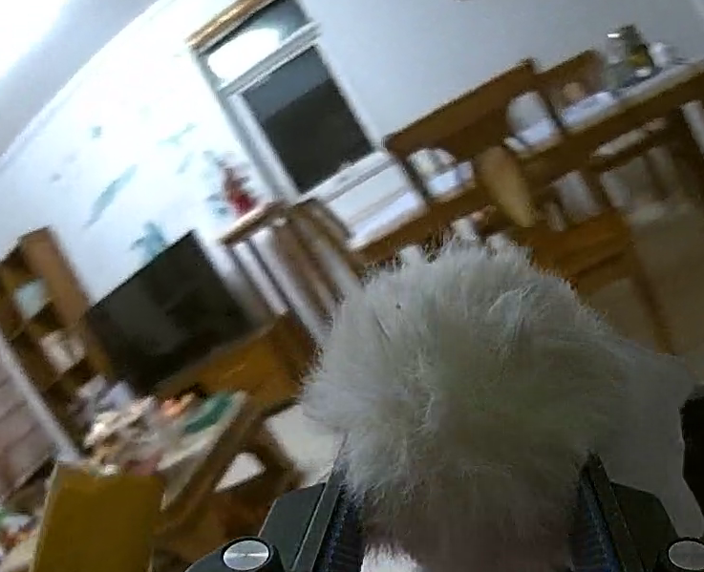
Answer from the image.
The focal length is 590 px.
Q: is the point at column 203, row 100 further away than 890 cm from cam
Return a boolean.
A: False
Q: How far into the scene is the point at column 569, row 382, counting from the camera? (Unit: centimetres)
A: Around 10.6 cm
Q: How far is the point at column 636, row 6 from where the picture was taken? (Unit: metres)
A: Around 2.984 m
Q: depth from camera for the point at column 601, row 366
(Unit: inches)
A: Around 4.3 in
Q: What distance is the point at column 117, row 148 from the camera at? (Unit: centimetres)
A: Around 396.8 cm
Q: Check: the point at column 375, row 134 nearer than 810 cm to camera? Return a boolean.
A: True
